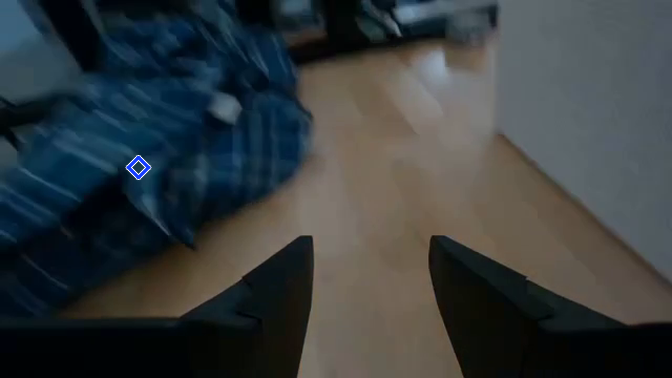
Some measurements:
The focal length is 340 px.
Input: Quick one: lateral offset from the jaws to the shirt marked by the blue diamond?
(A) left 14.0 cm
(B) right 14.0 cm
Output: (A) left 14.0 cm
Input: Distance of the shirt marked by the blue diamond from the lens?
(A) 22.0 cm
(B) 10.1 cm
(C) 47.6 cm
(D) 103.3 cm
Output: (A) 22.0 cm
